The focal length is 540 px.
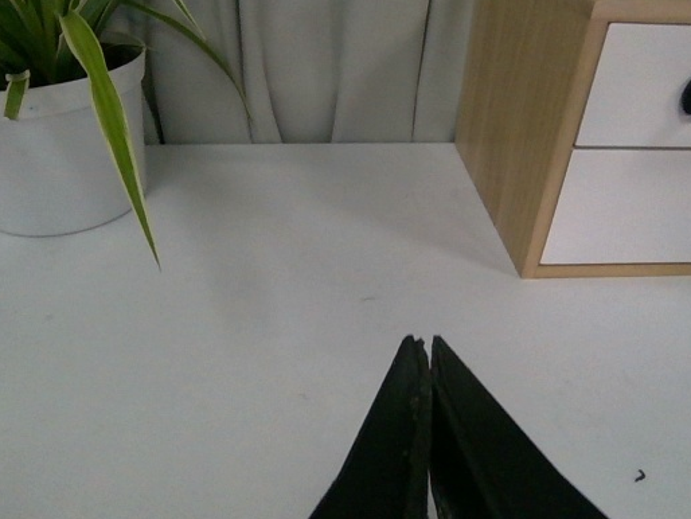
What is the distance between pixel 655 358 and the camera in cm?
36.4

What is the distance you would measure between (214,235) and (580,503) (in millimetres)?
453

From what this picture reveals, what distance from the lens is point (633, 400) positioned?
0.335 m

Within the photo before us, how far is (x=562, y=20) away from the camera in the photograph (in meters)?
0.341

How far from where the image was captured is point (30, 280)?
430 millimetres

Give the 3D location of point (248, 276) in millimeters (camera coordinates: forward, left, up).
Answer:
(439, 79, -14)

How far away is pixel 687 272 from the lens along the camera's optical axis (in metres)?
0.439

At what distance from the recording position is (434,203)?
0.541m

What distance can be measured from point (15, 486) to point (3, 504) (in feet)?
0.034

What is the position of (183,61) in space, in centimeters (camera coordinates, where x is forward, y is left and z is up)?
(56.8, 17.1, 20.9)

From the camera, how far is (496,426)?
7.3 cm

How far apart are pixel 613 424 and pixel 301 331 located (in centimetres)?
21.1

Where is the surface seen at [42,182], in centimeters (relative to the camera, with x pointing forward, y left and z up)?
(43.1, 24.1, 6.1)

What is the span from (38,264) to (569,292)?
0.434 meters

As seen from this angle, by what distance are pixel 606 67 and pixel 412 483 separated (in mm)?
336

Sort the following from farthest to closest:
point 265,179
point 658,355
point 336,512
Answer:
point 265,179 > point 658,355 > point 336,512

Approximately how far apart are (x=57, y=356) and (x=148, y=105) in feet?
1.094

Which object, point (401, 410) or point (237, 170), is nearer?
point (401, 410)

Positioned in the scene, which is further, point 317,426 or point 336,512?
point 317,426

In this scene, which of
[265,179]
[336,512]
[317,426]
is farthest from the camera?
[265,179]

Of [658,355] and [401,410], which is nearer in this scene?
[401,410]

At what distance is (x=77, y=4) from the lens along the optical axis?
371 millimetres

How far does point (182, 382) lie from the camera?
0.345 meters
